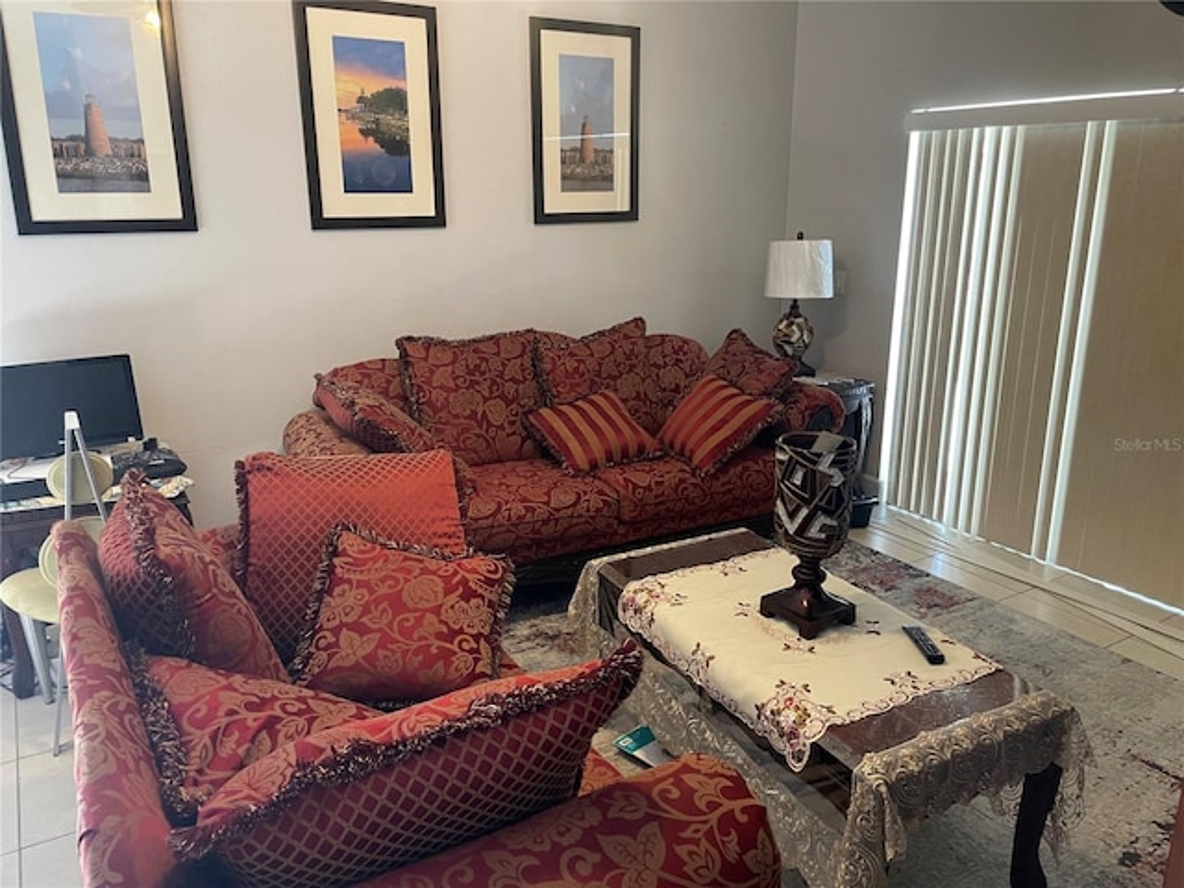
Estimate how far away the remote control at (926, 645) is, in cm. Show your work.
Edge pixels: (909, 625), (941, 665)
Physical span parallel to the image plane ≈ 12.1 cm
Span in pixels = sqrt((941 - 909)^2 + (665 - 625)^2) = 51 px
Focal length ≈ 860 px
Distance from the camera = focal length * physical span / span in pixels = 860 * 12.1 / 51 = 204.0 cm
